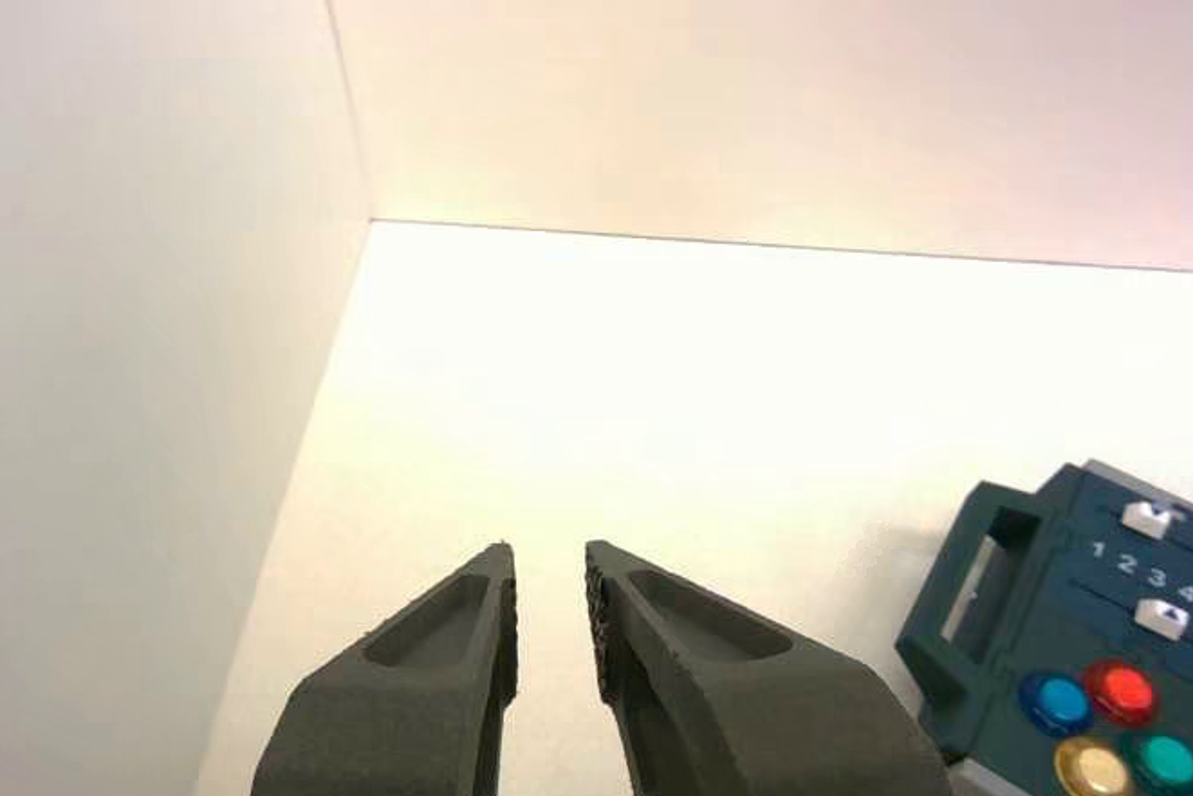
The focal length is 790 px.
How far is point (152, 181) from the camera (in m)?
0.410
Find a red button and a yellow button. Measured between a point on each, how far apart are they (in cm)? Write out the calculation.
Red button: pixel (1121, 690), depth: about 38.2 cm
Yellow button: pixel (1089, 766), depth: about 36.5 cm
Offset in the image plane: about 4.2 cm
Depth offset = 38.2 - 36.5 = 1.7 cm
Distance = sqrt(offset in the image plane^2 + depth offset^2) = sqrt(4.2^2 + 1.7^2) = 4.5 cm
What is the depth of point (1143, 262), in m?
0.636
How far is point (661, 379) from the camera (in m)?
0.612
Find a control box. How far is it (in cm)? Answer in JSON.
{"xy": [1083, 641], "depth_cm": 40.4}
